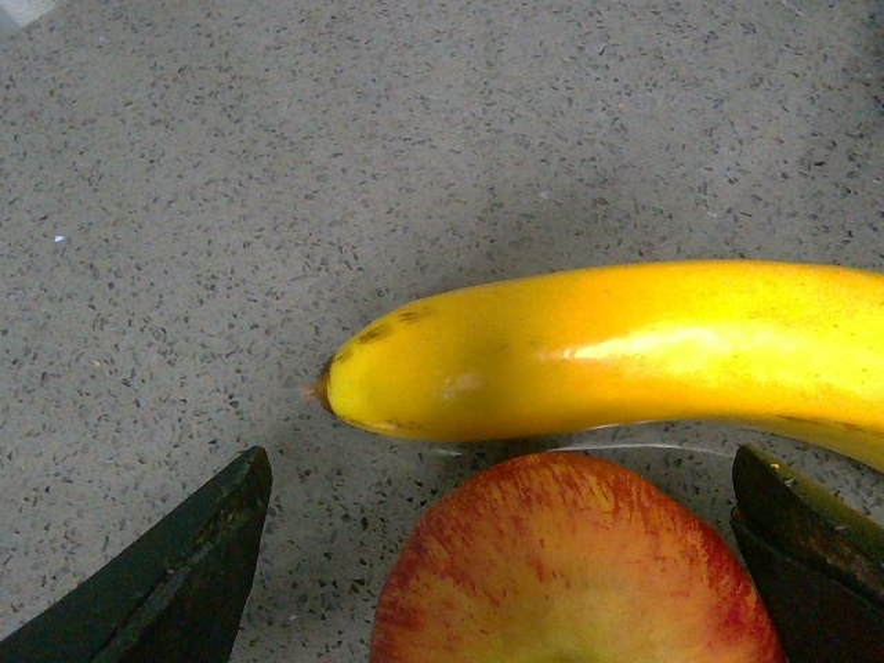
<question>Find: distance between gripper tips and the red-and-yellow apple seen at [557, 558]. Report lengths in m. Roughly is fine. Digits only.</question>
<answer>0.03</answer>
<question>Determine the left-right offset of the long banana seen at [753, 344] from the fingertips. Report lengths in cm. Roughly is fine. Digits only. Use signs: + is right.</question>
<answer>5</answer>
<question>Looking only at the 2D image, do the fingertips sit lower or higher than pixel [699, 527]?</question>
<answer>higher</answer>
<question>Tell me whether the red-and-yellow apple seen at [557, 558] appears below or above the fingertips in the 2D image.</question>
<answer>below</answer>
